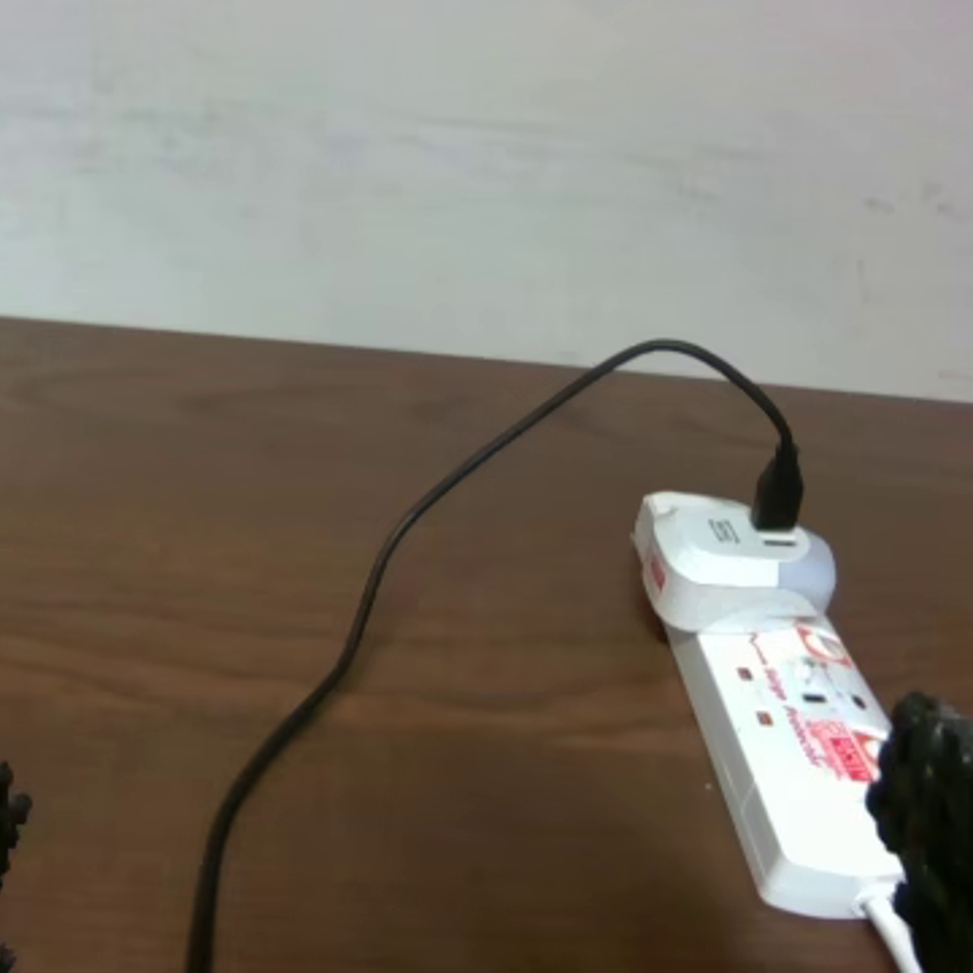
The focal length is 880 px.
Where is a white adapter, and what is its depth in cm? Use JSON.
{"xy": [739, 582], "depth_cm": 33.3}
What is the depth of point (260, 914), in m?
0.256
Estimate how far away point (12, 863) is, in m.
0.263
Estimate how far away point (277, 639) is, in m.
0.359
